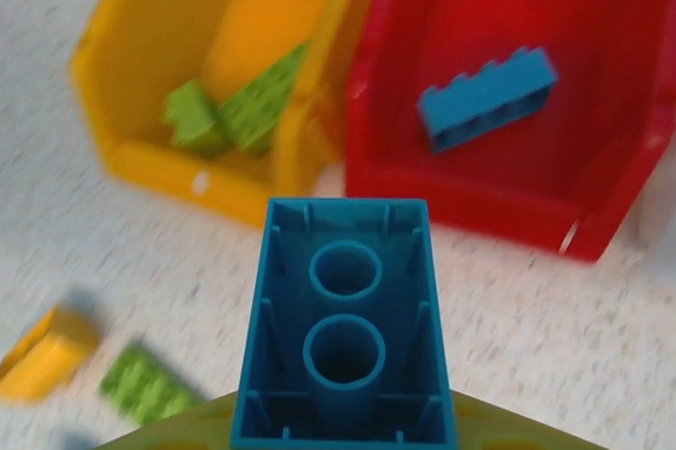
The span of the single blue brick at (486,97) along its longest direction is 6.6 centimeters.
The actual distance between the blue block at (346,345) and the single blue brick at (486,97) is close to 18.0 centimeters.
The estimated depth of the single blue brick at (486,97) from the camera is 22.1 centimeters.
